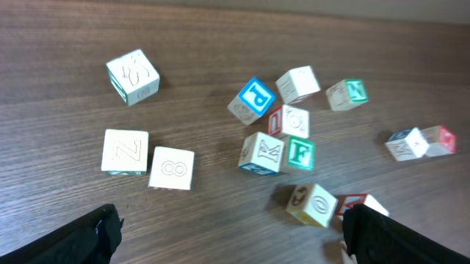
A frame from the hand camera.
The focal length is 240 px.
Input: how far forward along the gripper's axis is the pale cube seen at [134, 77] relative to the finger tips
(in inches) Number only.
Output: 5
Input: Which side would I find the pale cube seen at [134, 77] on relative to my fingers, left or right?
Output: left
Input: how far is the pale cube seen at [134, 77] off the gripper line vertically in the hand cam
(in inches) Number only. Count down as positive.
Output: -1
